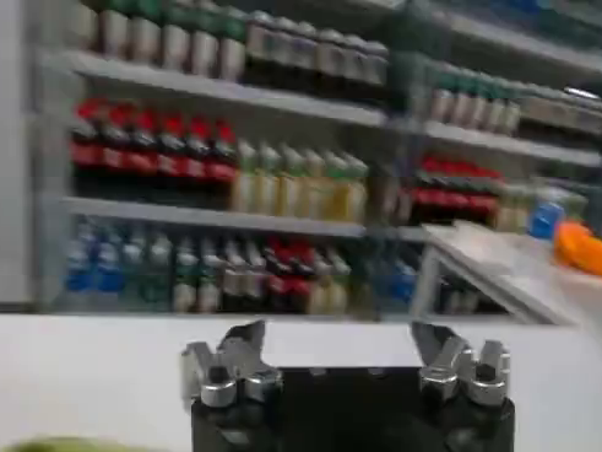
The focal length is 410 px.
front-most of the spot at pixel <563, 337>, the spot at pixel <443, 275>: spot at pixel <563, 337>
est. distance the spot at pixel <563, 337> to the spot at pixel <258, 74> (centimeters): 96.5
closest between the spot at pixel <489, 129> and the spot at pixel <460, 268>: spot at pixel <460, 268>
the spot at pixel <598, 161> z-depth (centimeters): 160.2
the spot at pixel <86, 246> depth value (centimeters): 116.6
